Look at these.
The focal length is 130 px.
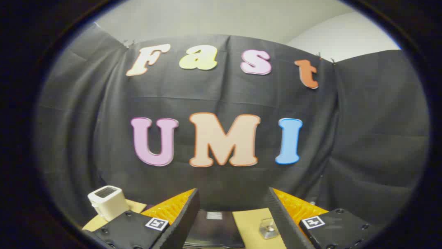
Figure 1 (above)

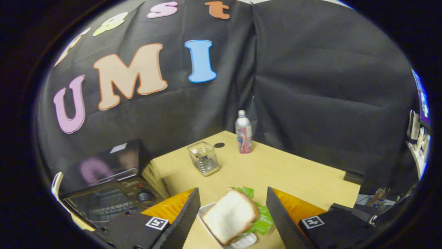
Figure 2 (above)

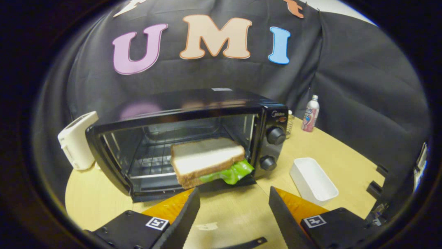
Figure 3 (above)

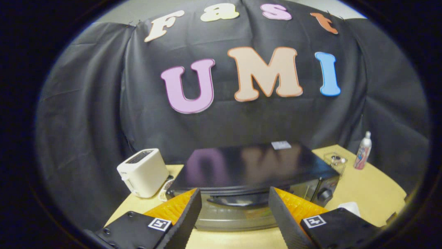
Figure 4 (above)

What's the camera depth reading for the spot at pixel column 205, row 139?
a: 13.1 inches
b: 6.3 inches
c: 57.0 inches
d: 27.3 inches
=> d
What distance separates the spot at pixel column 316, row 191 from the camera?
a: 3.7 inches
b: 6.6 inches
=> b
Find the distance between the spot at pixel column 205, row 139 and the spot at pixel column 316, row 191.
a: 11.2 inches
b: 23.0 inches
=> b
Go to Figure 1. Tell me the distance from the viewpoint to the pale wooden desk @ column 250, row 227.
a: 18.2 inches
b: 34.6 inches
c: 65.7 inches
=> a
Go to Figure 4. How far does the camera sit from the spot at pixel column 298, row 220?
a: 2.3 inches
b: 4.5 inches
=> a
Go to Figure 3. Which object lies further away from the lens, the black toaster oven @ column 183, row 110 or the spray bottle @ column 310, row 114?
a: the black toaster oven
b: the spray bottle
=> b
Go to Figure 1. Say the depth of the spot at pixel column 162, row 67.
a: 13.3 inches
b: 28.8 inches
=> b
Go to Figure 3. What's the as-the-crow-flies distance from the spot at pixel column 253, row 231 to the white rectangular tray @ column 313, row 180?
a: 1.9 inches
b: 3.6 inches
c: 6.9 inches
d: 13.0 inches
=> c
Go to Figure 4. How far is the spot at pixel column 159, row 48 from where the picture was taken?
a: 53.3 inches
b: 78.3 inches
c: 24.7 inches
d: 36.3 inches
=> c
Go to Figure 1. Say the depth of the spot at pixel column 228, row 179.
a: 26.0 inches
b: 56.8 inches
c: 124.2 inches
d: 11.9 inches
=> a
